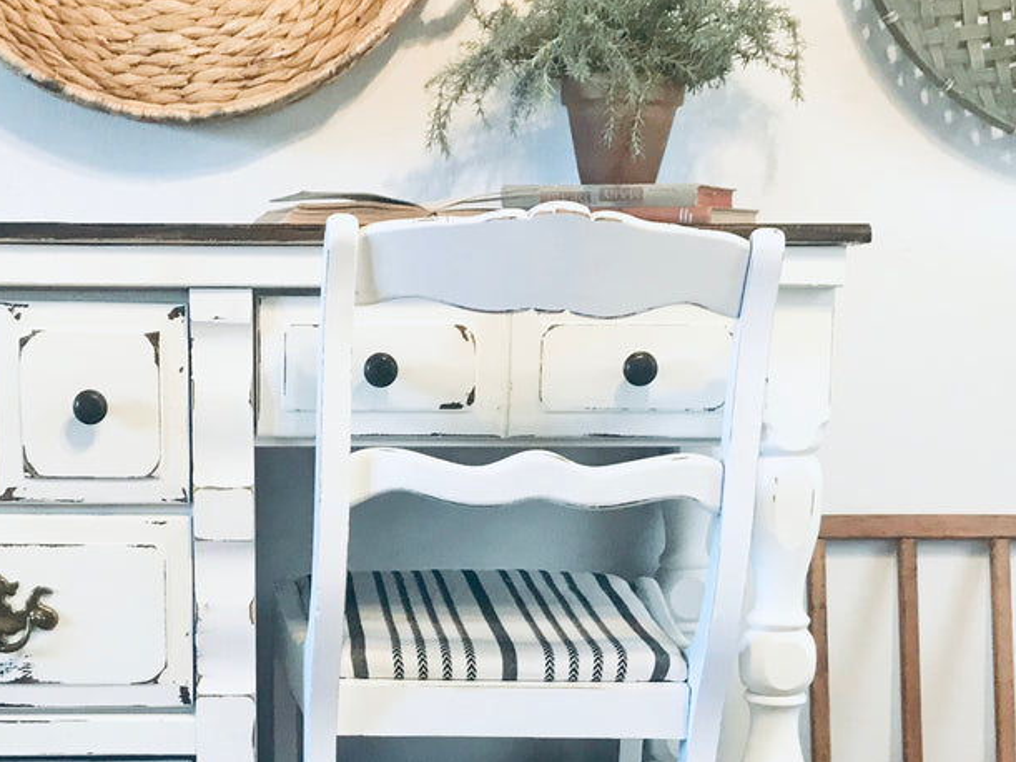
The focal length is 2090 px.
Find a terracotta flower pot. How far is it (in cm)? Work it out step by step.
Location: (621, 148)
Opposite edges: (571, 122), (665, 147)
Size in the image = sqrt((665 - 571)**2 + (147 - 122)**2) = 97 px
Actual size ~ 9.7 cm
Depth = focal length * actual size / size in the image = 2090 * 9.7 / 97 = 209.0 cm
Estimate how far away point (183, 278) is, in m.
1.860
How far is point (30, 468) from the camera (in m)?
1.888
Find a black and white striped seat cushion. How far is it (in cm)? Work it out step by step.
Location: (509, 626)
Opposite edges: (346, 619), (679, 636)
Size in the image = sqrt((679 - 346)**2 + (636 - 619)**2) = 333 px
Actual size ~ 30.5 cm
Depth = focal length * actual size / size in the image = 2090 * 30.5 / 333 = 191.4 cm
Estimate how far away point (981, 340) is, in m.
2.293
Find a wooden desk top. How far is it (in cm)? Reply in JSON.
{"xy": [108, 228], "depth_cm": 184.4}
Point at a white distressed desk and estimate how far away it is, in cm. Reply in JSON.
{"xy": [118, 601], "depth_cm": 191.1}
